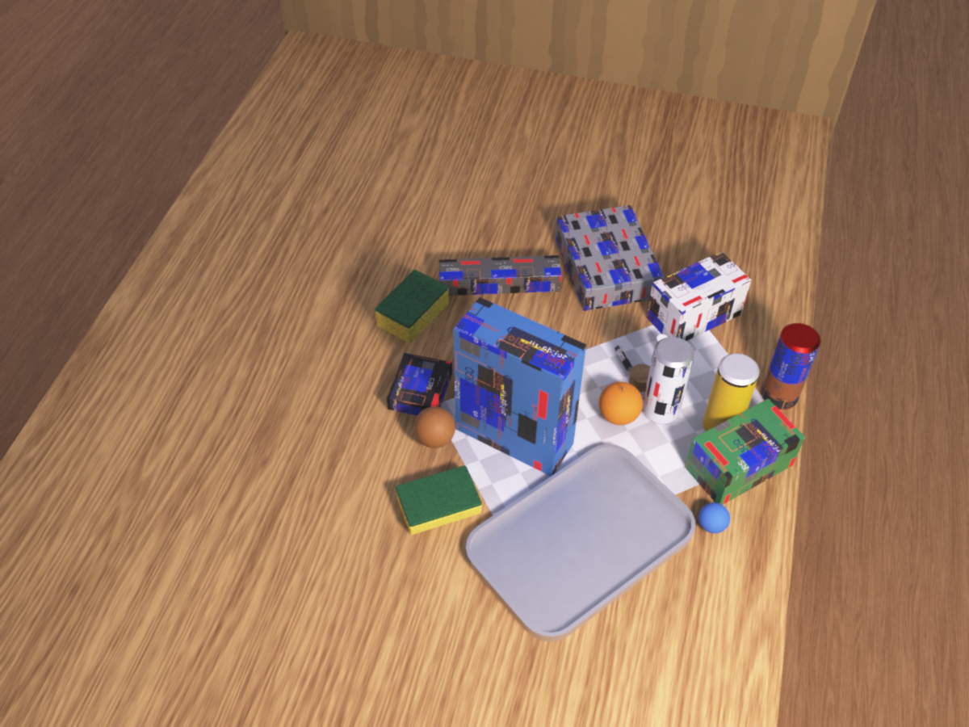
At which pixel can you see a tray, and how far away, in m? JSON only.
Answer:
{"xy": [579, 541], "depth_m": 1.361}

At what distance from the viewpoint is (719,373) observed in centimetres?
138.2

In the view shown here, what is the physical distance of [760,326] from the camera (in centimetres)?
160.4

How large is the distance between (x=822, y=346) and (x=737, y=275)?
0.903 metres

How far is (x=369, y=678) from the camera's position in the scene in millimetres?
1247

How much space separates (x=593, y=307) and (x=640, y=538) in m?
0.404

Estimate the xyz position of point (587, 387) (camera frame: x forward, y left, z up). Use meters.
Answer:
(1.526, -0.149, -0.034)

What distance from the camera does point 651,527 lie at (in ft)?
4.511

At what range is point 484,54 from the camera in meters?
2.018

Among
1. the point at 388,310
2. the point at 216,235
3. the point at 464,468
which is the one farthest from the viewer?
the point at 216,235

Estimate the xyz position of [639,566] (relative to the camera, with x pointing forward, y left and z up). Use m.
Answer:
(1.339, -0.198, -0.258)

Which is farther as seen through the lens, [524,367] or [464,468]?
[464,468]

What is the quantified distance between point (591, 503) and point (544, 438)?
113 millimetres

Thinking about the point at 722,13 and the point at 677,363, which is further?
the point at 722,13

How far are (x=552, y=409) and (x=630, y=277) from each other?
1.213 ft

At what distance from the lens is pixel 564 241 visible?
1.666m

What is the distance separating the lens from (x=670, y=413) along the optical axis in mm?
1462

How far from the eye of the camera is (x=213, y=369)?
60.70 inches
